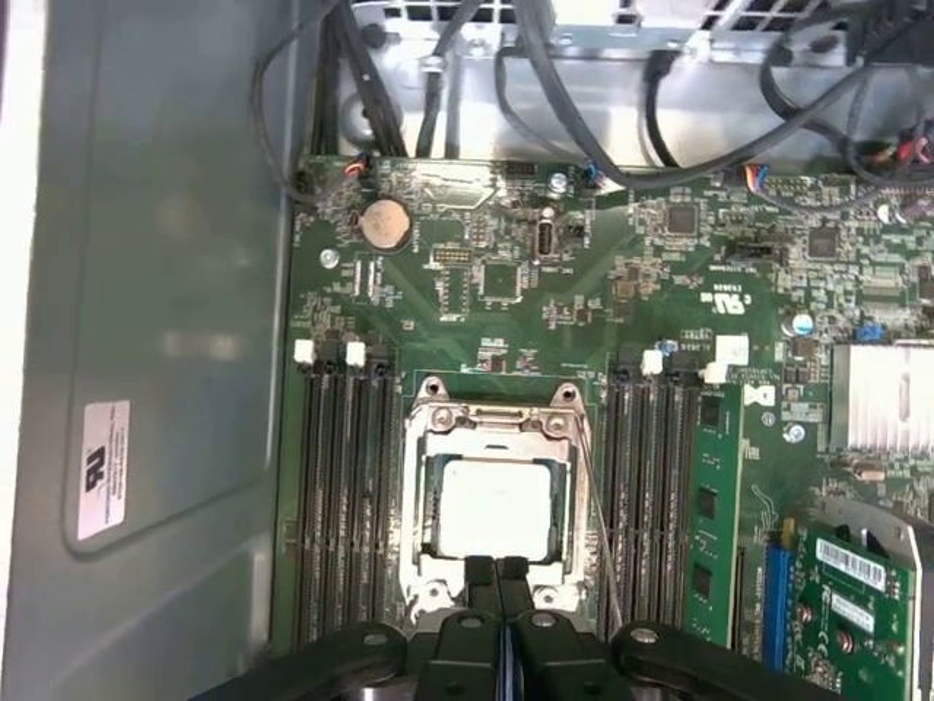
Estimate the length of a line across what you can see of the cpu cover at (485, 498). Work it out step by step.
Real span ≈ 7.5 cm
Opposite edges: (403, 496), (589, 502)
Span in the image = √((589 - 403)² + (502 - 496)²) = 186 px
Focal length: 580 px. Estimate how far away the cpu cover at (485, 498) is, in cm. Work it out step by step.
Depth = focal length · real span / span in the image = 580 · 7.5 / 186 = 23.4 cm
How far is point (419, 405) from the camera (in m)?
0.236
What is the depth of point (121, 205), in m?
0.135
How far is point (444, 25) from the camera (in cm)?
25.2
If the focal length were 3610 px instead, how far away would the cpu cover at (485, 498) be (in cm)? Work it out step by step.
Depth = focal length · real span / span in the image = 3610 · 7.5 / 186 = 145.6 cm
